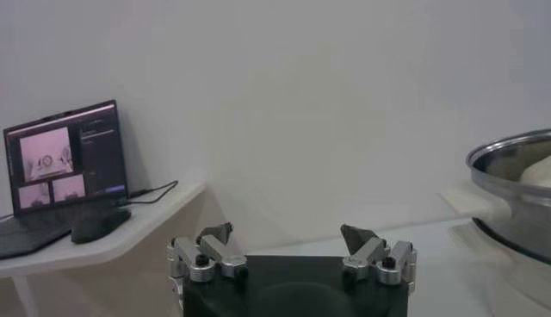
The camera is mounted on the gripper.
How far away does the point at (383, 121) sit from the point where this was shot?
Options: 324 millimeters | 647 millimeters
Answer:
647 millimeters
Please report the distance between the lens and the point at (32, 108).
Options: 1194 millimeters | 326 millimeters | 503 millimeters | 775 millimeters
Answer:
775 millimeters
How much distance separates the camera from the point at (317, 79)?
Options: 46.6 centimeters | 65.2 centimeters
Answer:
65.2 centimeters
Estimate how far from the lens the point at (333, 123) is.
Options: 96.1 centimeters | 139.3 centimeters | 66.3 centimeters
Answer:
66.3 centimeters
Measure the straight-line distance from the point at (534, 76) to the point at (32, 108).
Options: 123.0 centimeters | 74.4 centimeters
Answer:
123.0 centimeters
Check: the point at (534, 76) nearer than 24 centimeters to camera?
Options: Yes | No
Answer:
No
